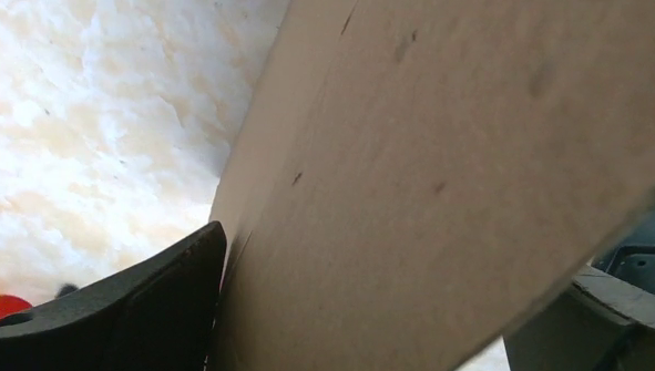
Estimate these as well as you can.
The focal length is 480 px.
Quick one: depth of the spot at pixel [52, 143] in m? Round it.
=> 0.35 m.
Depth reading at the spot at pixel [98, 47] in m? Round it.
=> 0.30 m.
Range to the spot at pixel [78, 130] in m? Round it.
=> 0.34 m.
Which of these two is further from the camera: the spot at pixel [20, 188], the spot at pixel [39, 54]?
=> The spot at pixel [20, 188].
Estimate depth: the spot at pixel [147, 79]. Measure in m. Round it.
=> 0.31 m.
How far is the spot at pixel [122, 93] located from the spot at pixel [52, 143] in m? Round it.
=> 0.08 m.
